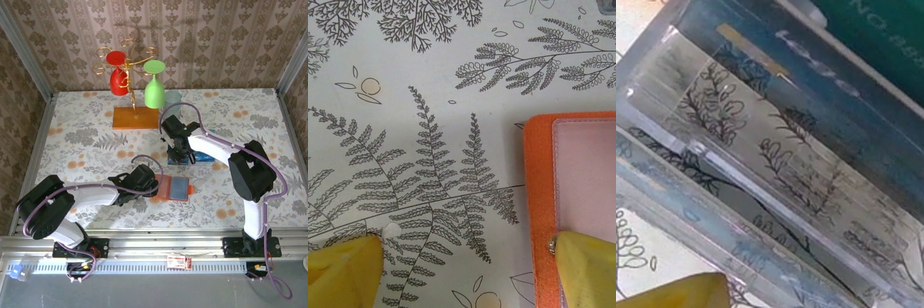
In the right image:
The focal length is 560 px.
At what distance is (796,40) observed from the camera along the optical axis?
0.066 meters

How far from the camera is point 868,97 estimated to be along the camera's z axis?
2.77 inches

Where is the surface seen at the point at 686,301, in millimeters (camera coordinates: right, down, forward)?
(-12, 21, 83)

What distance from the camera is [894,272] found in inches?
5.73

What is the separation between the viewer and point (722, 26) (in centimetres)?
7.3

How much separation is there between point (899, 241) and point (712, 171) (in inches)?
1.99

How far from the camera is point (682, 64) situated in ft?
0.412

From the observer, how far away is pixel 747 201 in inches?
5.38

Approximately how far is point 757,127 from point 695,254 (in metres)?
0.035

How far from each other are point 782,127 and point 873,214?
0.106ft

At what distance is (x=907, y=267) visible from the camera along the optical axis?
145 millimetres

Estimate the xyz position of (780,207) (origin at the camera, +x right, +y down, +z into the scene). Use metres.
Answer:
(0.003, 0.013, 0.138)

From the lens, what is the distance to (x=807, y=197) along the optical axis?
137 mm

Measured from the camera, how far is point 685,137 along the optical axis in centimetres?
13.1

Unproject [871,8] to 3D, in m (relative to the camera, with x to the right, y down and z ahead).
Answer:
(0.012, -0.017, 0.062)
